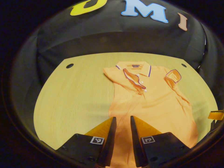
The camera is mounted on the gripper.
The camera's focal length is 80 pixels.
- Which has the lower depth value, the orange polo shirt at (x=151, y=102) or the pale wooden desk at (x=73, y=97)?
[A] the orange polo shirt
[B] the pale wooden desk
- A
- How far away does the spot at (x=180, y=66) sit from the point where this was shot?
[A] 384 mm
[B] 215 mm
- A
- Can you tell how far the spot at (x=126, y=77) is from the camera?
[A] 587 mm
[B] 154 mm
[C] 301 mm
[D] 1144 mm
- C
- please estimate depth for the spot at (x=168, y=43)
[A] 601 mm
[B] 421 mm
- B
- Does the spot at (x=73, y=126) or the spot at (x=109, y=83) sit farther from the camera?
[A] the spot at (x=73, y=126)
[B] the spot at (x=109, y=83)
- B
